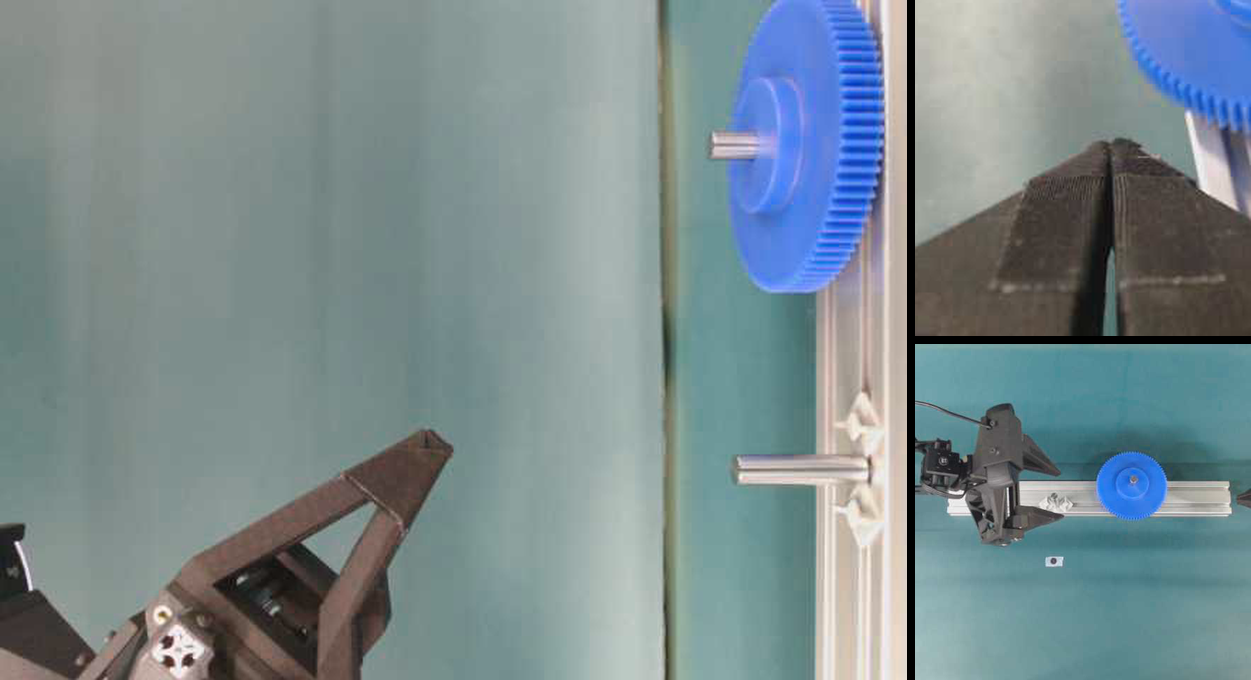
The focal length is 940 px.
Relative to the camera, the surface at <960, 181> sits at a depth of 15 inches.
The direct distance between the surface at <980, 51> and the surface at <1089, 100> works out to 2 inches.
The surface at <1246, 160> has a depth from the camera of 13 inches.
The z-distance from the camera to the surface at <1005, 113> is 15 inches.
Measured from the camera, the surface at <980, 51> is 16 inches away.
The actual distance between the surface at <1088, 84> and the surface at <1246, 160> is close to 3 inches.
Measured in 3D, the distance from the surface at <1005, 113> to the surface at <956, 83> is 1 inch.
